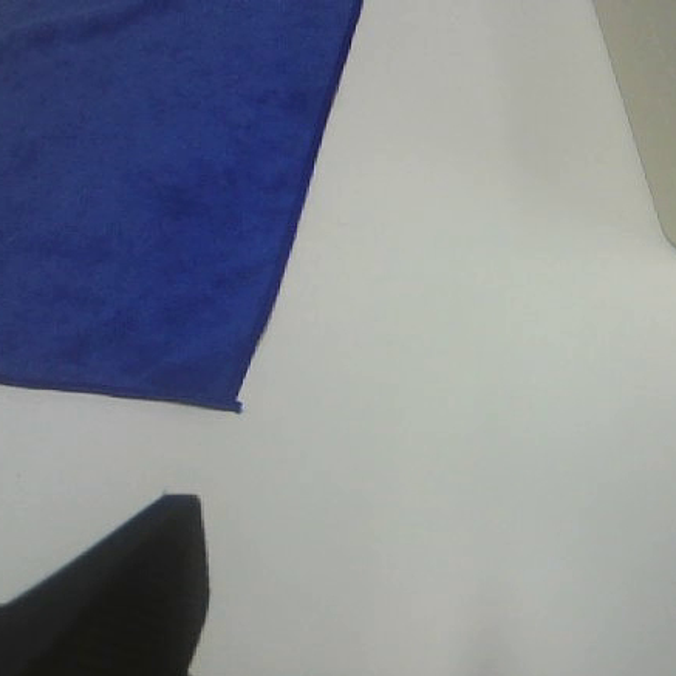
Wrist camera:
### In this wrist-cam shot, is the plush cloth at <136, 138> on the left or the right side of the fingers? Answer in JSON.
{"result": "left"}

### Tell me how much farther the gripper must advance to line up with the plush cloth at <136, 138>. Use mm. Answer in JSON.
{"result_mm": 357}

